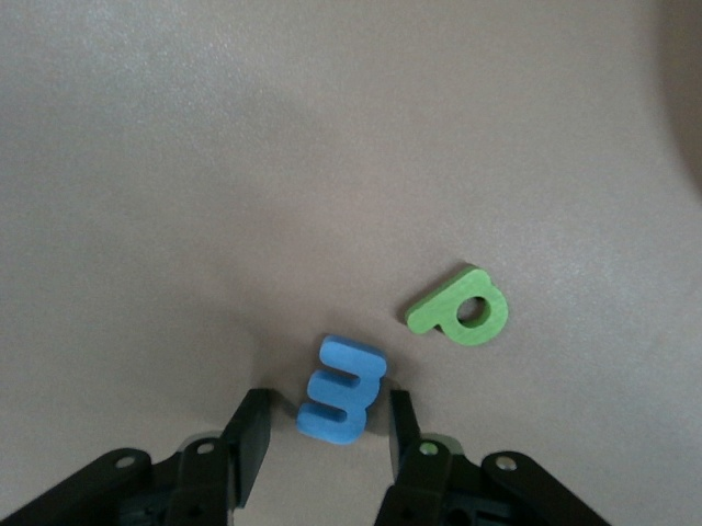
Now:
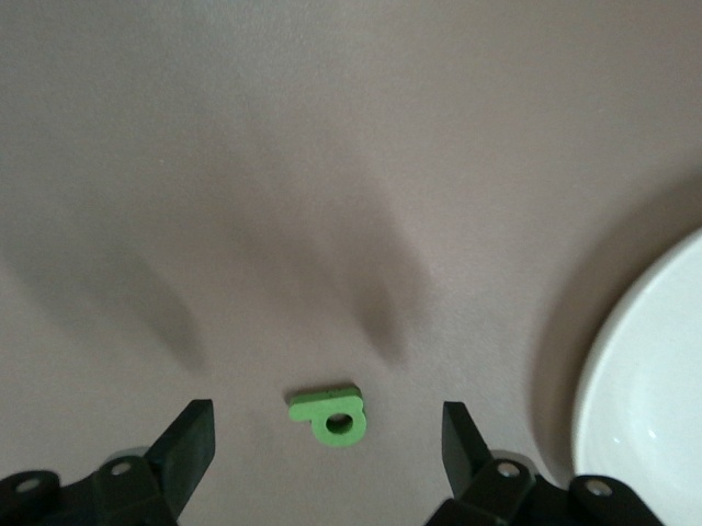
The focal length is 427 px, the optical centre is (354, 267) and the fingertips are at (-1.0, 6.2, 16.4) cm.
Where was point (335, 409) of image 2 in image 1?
[460, 297]
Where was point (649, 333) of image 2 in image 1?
out of view
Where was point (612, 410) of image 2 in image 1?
out of view
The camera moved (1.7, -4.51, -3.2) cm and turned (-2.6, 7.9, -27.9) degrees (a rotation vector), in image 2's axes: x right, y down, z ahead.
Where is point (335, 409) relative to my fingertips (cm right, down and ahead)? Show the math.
In image 1: (460, 297)
Lens distortion: small
With the camera's turn undone = (460, 297) rotated by (2.6, -7.9, 27.9) degrees = (380, 309)
Disparity in y = 309 - 409 = -100 px
Pixels from centre = 309 - 267 = 42 px
Depth = (focal length * move down - pixels from centre * move ahead) / disparity = (427 * (-4.51) - 42 * (-3.2)) / (-100) = (-1925.77 - (-134.4)) / (-100) = -1791.37 / (-100) = 17.9 cm
Right of the camera = (x - centre x) * depth / focal length = (335 - 354) * 17.9 / 427 = -0.8 cm
Down from the camera = (y - centre y) * depth / focal length = (409 - 267) * 17.9 / 427 = 6.0 cm
Offset = (right, down, depth) - fingertips = (-0.8, 6.0, 17.9) - (-1.0, 6.2, 16.4) = (0.2, -0.2, 1.5) cm
Would closing now pinch that exact spot? no
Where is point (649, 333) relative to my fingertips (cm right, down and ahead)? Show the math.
In image 1: out of view, so can't triangulate
Depth by eye: about 17.6 cm
Right of the camera: about 12.3 cm
Down from the camera: about 2.8 cm
Offset = (right, down, depth) - fingertips = (12.3, 2.8, 17.6) - (-1.0, 6.2, 16.4) = (13.3, -3.4, 1.2) cm
Would closing now pinch that exact spot? no
